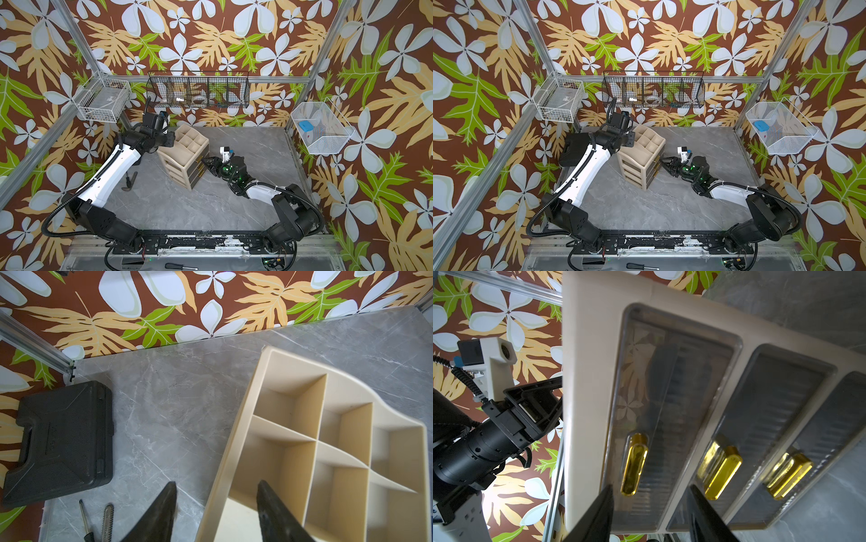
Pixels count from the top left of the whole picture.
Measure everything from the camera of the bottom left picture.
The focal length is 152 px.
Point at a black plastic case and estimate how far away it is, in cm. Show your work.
Pixel: (61, 440)
Edge pixels: (45, 391), (67, 494)
Apparent span = sqrt((67 - 45)^2 + (494 - 391)^2) = 105 px
Real span ≈ 23.6 cm
Distance from the camera = focal length * real span / apparent span = 152 * 23.6 / 105 = 34.2 cm
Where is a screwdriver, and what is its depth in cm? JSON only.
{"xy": [84, 519], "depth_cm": 33.1}
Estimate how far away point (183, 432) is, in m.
0.391
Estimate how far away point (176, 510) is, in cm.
33.7
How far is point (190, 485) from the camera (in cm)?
35.2
